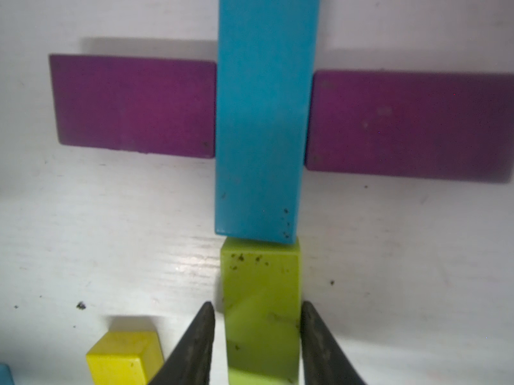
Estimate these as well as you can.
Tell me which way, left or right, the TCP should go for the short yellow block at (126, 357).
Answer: left
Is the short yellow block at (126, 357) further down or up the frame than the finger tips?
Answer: down
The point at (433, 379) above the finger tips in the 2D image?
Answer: no
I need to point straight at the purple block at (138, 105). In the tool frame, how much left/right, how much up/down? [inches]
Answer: left: 1.5 in, then up: 3.1 in
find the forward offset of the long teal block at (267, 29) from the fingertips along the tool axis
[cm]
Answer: 1.0 cm
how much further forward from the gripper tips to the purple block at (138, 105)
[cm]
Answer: 1.1 cm
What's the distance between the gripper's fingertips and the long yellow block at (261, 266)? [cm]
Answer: 3.3 cm
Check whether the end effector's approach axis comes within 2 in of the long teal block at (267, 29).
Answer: no
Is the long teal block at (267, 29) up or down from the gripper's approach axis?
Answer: up
